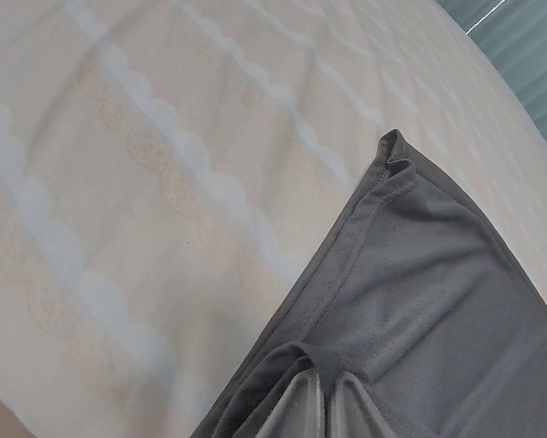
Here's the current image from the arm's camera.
what depth is pixel (489, 411) at
(A) 4.7 centimetres
(B) 22.6 centimetres
(C) 8.0 centimetres
(D) 13.4 centimetres
=> D
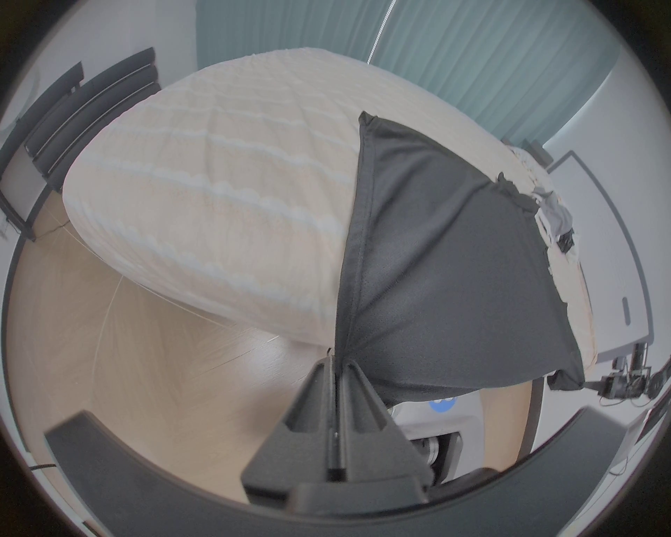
what depth is pixel (357, 288) at
(A) 8.2 centimetres
(B) 4.4 centimetres
(C) 28.5 centimetres
(D) 15.3 centimetres
=> D
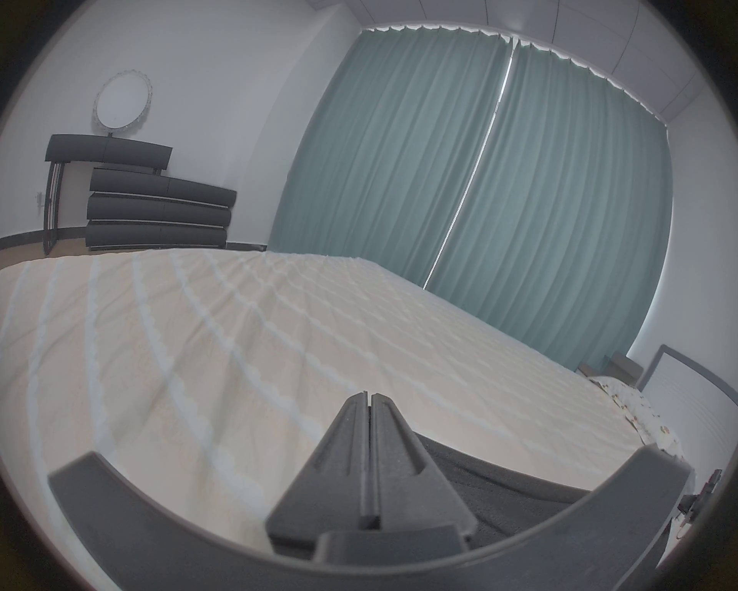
what depth is pixel (527, 261) at
(A) 49.3 centimetres
(B) 105.3 centimetres
=> B
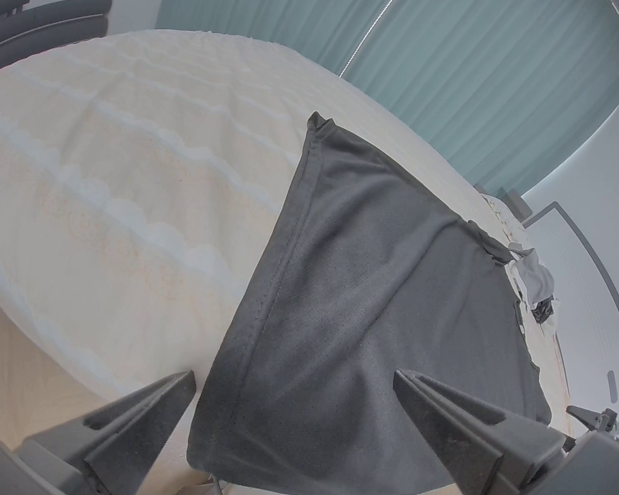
what depth is pixel (401, 212) at
(A) 53.7 centimetres
(B) 25.8 centimetres
=> B
